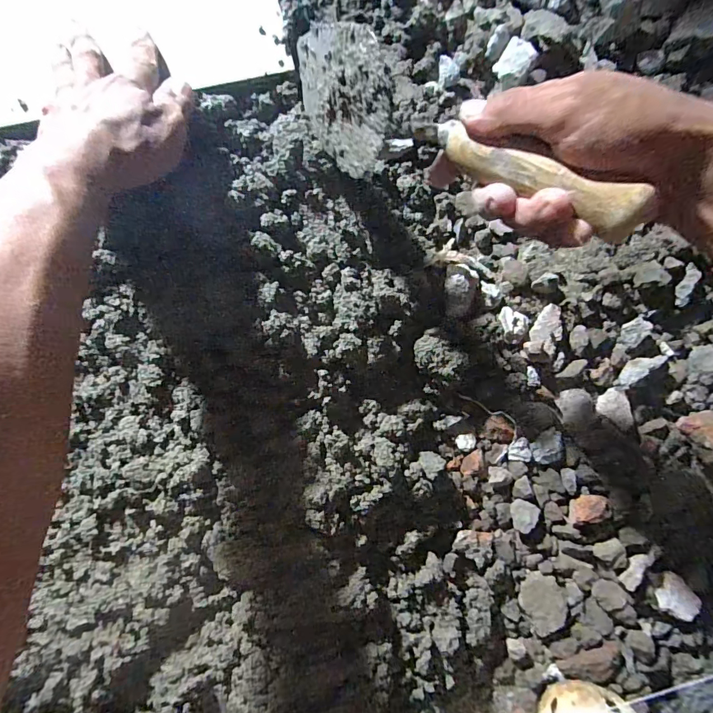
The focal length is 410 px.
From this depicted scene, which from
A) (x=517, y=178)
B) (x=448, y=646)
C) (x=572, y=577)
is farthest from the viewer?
(x=572, y=577)

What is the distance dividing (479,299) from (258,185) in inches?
9.03

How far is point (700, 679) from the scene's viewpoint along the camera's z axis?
441mm

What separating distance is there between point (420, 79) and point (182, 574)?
50.0cm

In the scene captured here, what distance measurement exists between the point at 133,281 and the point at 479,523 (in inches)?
15.37

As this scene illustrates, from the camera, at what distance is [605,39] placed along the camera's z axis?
0.435 metres

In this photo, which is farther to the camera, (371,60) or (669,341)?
(669,341)

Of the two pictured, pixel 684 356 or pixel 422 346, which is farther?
pixel 684 356

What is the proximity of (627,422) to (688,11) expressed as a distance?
41.3 centimetres

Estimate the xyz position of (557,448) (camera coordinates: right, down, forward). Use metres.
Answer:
(0.205, 0.094, 0.420)

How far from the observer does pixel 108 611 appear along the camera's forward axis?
12.93 inches

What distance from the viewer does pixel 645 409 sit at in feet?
1.396

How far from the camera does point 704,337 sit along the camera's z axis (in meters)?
0.429

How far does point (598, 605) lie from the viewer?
41.6 cm

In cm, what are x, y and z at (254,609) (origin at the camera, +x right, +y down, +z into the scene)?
(-8.3, 20.5, 33.5)

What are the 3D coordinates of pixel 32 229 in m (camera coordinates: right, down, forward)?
(-0.138, -0.054, 0.177)

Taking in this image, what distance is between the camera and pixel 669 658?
0.439 meters

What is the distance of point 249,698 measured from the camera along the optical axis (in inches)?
13.00

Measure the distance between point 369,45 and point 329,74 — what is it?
5.8 cm

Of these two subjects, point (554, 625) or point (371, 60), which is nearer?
point (371, 60)

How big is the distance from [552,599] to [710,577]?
176 mm

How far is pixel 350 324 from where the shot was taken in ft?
1.160

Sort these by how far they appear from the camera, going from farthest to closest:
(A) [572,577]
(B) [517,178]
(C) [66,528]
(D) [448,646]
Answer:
1. (A) [572,577]
2. (D) [448,646]
3. (C) [66,528]
4. (B) [517,178]
